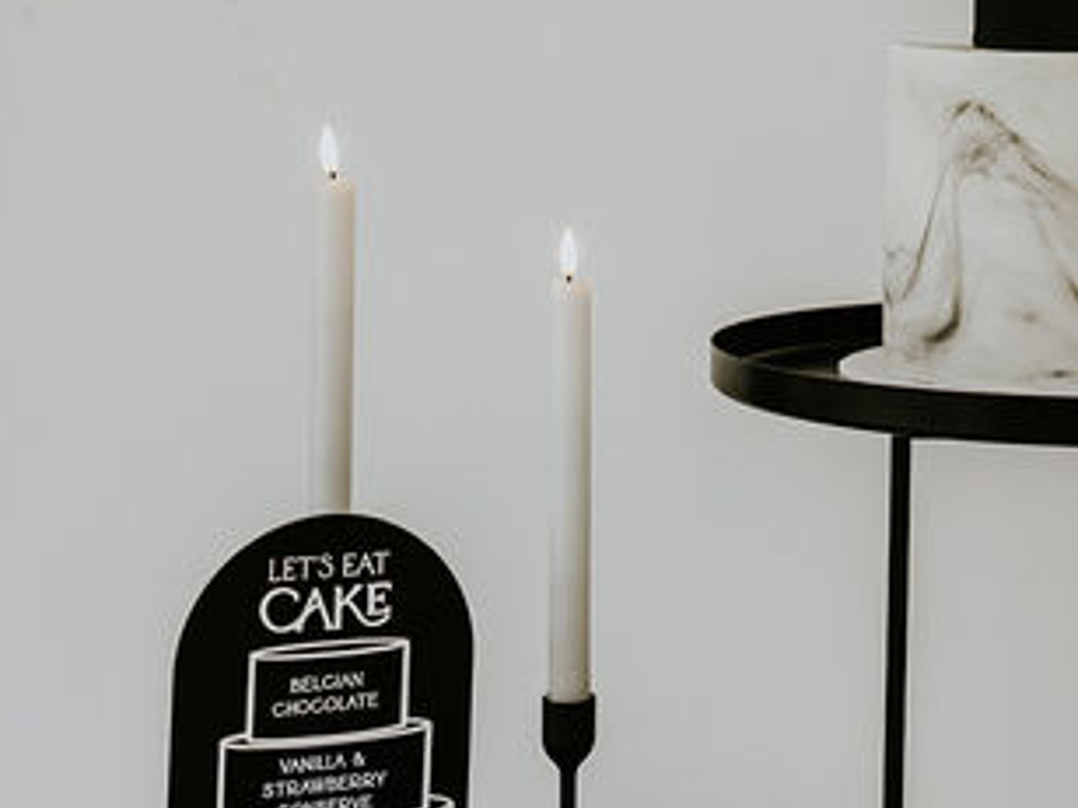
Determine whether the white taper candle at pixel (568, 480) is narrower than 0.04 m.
yes
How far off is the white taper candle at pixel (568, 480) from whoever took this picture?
~1.88 m
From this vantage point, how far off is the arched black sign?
~1.82 m
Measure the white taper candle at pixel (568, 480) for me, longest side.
~0.27 m
